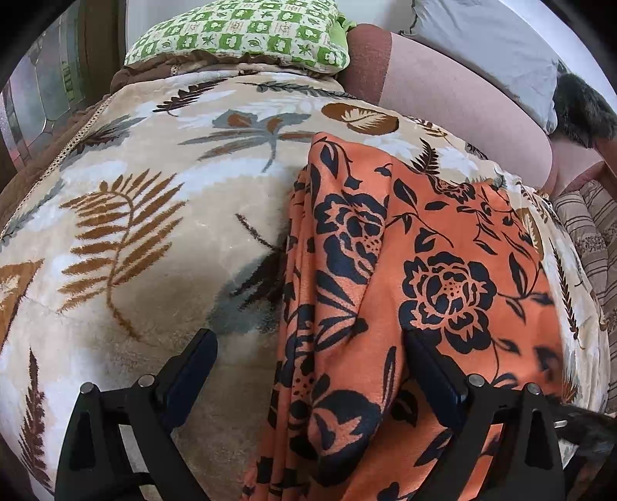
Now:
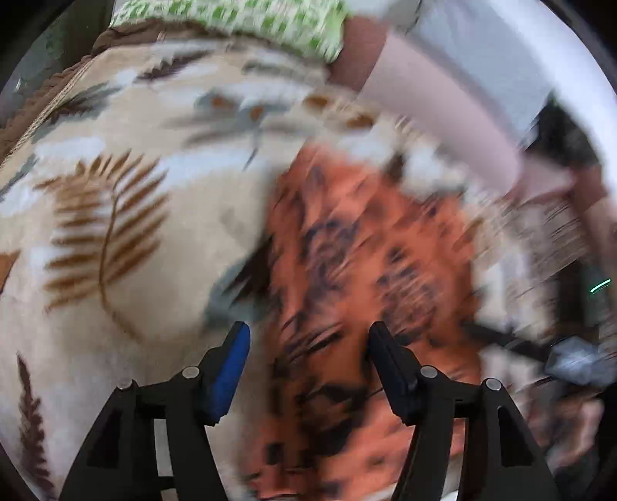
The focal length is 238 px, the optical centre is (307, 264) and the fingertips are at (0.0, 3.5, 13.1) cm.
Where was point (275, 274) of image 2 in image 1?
[287, 267]
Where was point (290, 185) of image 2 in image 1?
[306, 176]
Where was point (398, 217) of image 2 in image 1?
[429, 199]
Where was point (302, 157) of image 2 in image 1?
[314, 143]
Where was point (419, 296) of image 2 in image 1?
[461, 283]
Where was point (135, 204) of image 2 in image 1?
[151, 212]
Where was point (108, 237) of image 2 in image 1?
[123, 243]
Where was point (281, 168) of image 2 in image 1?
[300, 168]
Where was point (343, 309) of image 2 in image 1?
[362, 299]
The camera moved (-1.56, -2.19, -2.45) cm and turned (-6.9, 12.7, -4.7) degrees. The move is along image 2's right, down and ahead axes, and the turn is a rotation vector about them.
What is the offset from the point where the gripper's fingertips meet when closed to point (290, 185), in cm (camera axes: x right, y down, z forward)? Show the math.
Same point in image 1: (306, 176)
Lens distortion: small
With the camera's turn undone = (306, 176) rotated by (6.9, -12.7, 4.7) degrees = (260, 137)
Shift in y = 137 - 185 = -48 px
Pixels from centre = 137 - 264 = -127 px
Depth = (focal length * move down - pixels from centre * move ahead) / shift = (238 * (-2.19) - (-127) * (-2.45)) / (-48) = (-521.22 - 311.15) / (-48) = -832.37 / (-48) = 17.3 cm
Right of the camera ≈ -1.2 cm
Down from the camera ≈ -6.0 cm
Offset = (right, down, depth) - fingertips = (-1.2, -6.0, 17.3) - (0.0, 3.5, 13.1) = (-1.2, -9.5, 4.2) cm
Between the fingers? no
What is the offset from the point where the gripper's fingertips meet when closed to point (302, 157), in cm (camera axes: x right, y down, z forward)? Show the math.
Same point in image 1: (314, 143)
Lens distortion: small
With the camera's turn undone = (314, 143) rotated by (6.9, -12.7, 4.7) degrees = (271, 101)
Shift in y = 101 - 157 = -56 px
Pixels from centre = 101 - 264 = -163 px
Depth = (focal length * move down - pixels from centre * move ahead) / shift = (238 * (-2.19) - (-163) * (-2.45)) / (-56) = (-521.22 - 399.35) / (-56) = -920.57 / (-56) = 16.4 cm
Right of the camera ≈ -0.3 cm
Down from the camera ≈ -8.0 cm
Offset = (right, down, depth) - fingertips = (-0.3, -8.0, 16.4) - (0.0, 3.5, 13.1) = (-0.3, -11.5, 3.3) cm
Between the fingers? no
